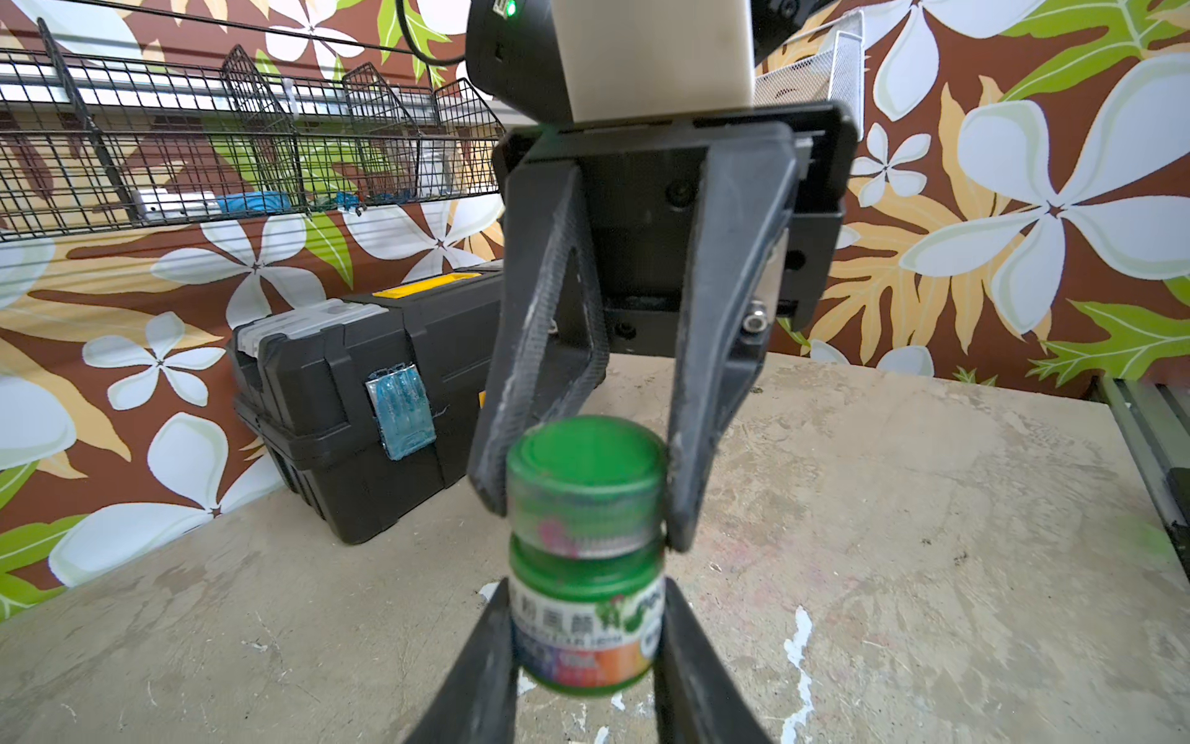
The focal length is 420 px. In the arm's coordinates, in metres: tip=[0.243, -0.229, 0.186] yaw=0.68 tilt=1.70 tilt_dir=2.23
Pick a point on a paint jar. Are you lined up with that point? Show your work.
Paint jar: at (582, 635)
Going straight down, the gripper lands at: (591, 602)
Error right in the image ~ 0.000 m
Error up in the image ~ -0.022 m
Image right, in the arm's axes = (cos(yaw), sin(yaw)) = (cos(0.68), sin(0.68)) = (0.778, 0.629)
Image up, in the arm's axes = (-sin(yaw), cos(yaw)) = (-0.629, 0.778)
Move = error right * image right + error up * image up = 0.000 * (0.778, 0.629) + (-0.022) * (-0.629, 0.778) = (0.014, -0.017) m
Goal = tip + move = (0.243, -0.229) + (0.014, -0.017) = (0.257, -0.246) m
Distance to move = sqrt(0.014**2 + (-0.017)**2) = 0.022 m
Lined up (within 0.02 m)? 0.022 >= 0.02, so no
